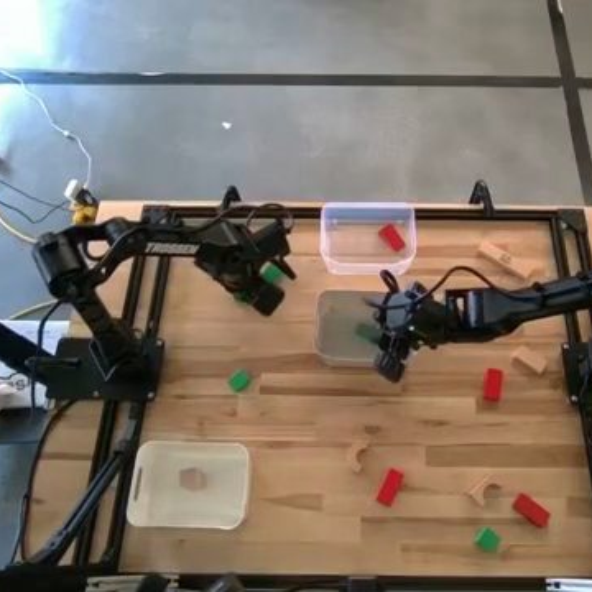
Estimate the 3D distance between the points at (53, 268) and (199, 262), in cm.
35.9
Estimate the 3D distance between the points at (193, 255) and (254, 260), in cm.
11.3
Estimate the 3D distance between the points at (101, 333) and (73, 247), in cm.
19.1
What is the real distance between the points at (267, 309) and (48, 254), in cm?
41.1
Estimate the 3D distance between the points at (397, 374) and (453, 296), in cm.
16.6
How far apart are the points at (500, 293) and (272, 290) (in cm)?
45.8
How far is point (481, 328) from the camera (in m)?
0.763
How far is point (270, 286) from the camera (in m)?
1.029
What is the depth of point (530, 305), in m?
0.731
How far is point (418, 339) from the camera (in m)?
0.866
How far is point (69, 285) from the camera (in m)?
0.684
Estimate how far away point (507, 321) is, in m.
0.751
